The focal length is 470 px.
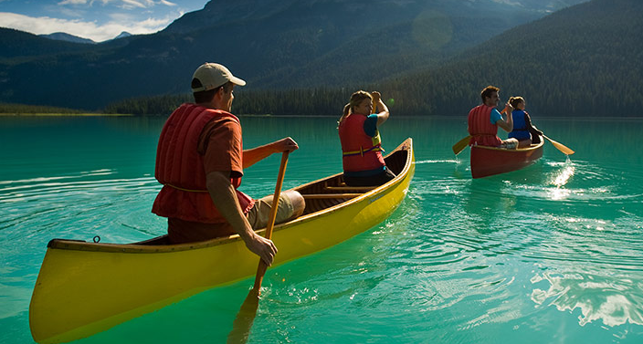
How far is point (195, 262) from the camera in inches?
184

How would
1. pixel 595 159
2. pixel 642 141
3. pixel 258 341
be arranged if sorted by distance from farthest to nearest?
pixel 642 141, pixel 595 159, pixel 258 341

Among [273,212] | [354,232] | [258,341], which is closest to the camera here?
[258,341]

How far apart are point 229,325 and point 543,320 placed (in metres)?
3.00

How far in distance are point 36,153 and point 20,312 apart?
62.8 ft

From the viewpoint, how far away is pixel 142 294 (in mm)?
4444

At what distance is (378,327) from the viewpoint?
4.39 meters

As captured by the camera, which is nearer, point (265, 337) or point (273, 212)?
point (265, 337)

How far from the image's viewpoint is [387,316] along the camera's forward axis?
15.1ft

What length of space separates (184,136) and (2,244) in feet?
15.3

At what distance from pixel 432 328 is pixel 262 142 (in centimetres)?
2418

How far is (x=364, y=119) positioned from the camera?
805 centimetres

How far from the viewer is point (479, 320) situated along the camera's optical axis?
443 cm

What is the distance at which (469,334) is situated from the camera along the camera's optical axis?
13.7 ft

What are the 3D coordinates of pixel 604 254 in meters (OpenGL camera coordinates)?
(3.90, -1.14, -6.14)

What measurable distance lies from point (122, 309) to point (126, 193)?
740cm

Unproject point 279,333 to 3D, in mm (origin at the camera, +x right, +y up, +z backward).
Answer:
(-378, -1475, -4344)

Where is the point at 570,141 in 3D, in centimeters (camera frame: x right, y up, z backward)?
(1524, 184, -2736)

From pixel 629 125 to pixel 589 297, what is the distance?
55.7 metres

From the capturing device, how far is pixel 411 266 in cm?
599

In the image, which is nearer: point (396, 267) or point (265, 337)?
point (265, 337)

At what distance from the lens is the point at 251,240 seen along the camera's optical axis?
4.29 meters

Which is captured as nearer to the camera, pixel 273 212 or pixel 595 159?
pixel 273 212
